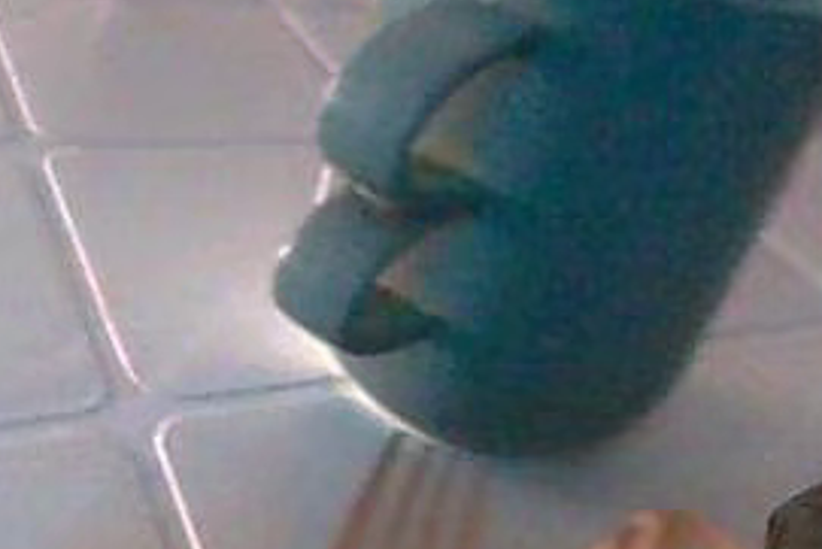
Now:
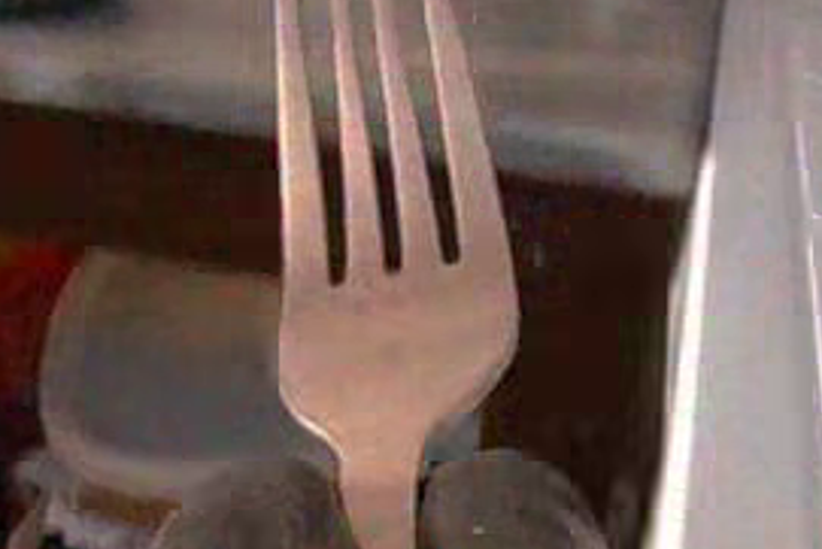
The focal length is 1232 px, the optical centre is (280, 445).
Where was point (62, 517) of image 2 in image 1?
out of view
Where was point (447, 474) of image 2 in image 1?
on the gripper
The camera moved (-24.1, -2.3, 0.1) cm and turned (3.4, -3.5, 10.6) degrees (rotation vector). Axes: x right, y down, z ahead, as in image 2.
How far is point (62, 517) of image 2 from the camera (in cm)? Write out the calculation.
Same point in image 1: out of view, so can't triangulate
Estimated depth ≈ 93.1 cm
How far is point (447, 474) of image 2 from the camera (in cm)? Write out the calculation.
Same point in image 1: it moves with the camera, so can't triangulate
Estimated depth ≈ 9.5 cm
